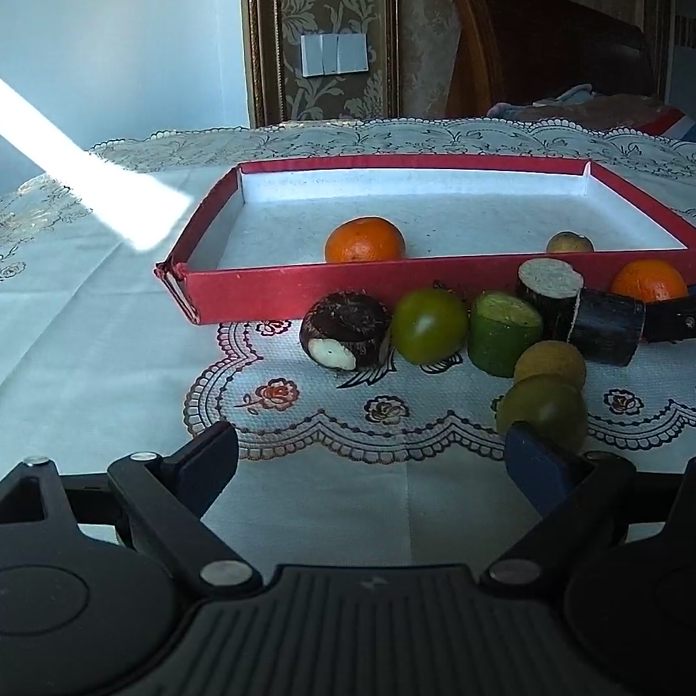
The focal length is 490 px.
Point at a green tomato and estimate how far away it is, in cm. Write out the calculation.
Location: (430, 319)
Endpoints: (391, 326), (468, 326)
Span in pixels = 468 - 391 = 77 px
Actual span ~ 3.3 cm
Depth = focal length * actual span / span in pixels = 490 * 3.3 / 77 = 21.0 cm
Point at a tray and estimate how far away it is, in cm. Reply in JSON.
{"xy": [470, 218], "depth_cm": 36.1}
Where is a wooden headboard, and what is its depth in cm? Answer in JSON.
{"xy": [529, 46], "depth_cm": 130.2}
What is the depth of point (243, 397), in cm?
20.3
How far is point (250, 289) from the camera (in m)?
0.229
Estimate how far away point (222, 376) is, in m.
0.212
